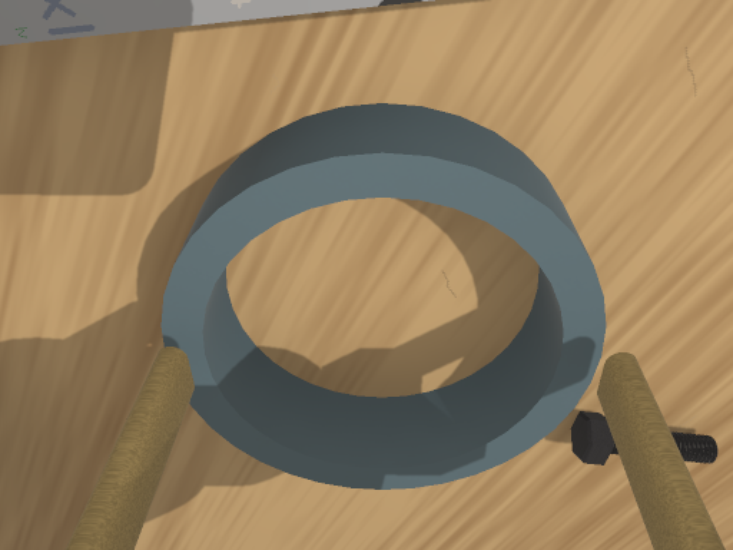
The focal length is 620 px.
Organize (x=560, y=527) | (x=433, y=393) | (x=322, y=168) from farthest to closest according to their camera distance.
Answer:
(x=560, y=527) > (x=433, y=393) > (x=322, y=168)

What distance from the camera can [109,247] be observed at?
0.482 feet

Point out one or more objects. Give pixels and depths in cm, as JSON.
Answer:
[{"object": "bolt", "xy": [600, 441], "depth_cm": 16.7}]

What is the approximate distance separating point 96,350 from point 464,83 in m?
0.12

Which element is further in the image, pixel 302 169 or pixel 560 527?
pixel 560 527

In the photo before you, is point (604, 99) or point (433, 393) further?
point (433, 393)

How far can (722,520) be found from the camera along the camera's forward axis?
20.5 centimetres

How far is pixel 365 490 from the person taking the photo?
0.20 m

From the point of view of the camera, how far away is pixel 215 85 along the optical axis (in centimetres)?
12.4

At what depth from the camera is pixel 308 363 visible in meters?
0.17

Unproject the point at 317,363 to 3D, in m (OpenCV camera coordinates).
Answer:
(-0.013, 0.024, 0.167)

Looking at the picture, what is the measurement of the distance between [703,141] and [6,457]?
0.688 ft

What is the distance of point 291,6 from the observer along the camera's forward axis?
0.345ft

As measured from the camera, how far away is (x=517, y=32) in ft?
0.39

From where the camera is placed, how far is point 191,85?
0.12 m

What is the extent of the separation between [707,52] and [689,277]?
0.05 meters

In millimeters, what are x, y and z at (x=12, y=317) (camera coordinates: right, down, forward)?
(-91, 11, 160)
